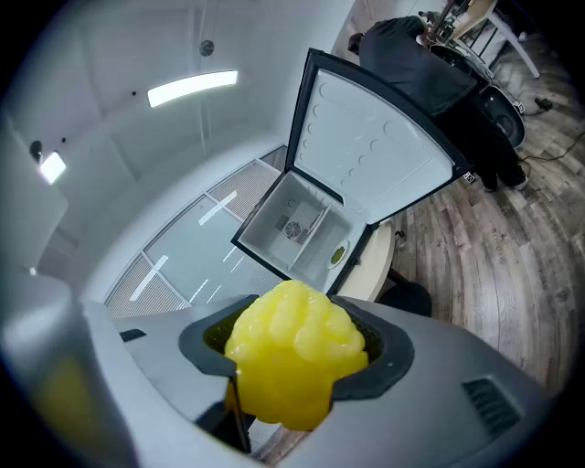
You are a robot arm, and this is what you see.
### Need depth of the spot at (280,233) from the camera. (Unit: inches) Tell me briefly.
The spot at (280,233) lies at roughly 29.7in from the camera.

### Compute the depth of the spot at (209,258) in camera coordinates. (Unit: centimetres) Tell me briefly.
From where the picture was taken, the spot at (209,258) is about 141.3cm away.

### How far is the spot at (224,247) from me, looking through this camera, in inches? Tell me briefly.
From where the picture was taken, the spot at (224,247) is about 59.5in away.

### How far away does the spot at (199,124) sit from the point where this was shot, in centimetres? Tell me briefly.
In this image, the depth of the spot at (199,124) is roughly 166.2cm.

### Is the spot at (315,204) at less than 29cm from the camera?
No

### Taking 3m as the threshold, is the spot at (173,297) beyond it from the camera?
No

